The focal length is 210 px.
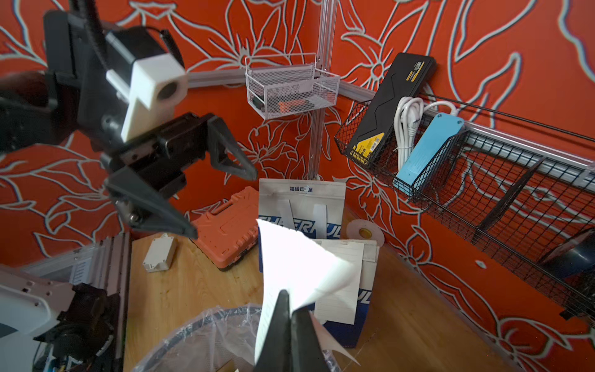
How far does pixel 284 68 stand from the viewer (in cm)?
66.5

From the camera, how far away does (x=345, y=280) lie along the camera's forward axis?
0.238 ft

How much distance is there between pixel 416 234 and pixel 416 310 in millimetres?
182

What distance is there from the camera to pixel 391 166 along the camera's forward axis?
49.2 centimetres

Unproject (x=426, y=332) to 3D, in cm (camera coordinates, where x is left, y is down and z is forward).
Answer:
(-31.5, 32.7, 48.4)

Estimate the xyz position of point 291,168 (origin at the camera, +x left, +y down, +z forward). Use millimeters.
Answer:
(-1, -53, 921)

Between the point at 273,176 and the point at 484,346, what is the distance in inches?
29.77

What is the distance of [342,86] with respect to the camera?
2.166 ft

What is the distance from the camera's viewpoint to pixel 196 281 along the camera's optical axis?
561 millimetres

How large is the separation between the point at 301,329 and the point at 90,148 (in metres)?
0.709

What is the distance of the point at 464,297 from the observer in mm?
524

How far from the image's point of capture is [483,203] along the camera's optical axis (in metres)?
0.439

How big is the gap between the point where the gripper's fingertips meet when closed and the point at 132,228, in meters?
0.184

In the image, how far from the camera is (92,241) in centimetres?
64.6

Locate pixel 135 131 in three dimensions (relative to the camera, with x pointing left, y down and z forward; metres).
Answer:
(0.143, -0.042, 0.190)

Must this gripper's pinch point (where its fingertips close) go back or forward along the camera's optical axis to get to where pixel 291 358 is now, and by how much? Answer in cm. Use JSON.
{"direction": "back", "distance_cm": 3.0}

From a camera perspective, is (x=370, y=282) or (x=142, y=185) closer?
(x=142, y=185)

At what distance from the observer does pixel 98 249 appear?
2.074ft

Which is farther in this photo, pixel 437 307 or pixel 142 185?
pixel 437 307

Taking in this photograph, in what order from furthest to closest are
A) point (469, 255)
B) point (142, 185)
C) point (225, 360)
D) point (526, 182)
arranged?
1. point (469, 255)
2. point (526, 182)
3. point (225, 360)
4. point (142, 185)

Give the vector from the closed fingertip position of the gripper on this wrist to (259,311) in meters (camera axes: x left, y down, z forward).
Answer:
(0.039, 0.096, 0.157)

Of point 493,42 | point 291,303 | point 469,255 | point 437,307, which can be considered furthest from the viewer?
point 437,307

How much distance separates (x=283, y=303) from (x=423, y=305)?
613 millimetres

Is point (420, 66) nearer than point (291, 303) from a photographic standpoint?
No

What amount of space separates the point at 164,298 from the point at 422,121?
73.1cm

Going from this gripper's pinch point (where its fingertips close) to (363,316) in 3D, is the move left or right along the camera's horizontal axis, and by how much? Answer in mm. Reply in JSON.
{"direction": "right", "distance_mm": 133}

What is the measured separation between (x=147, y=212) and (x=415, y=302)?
0.625 m
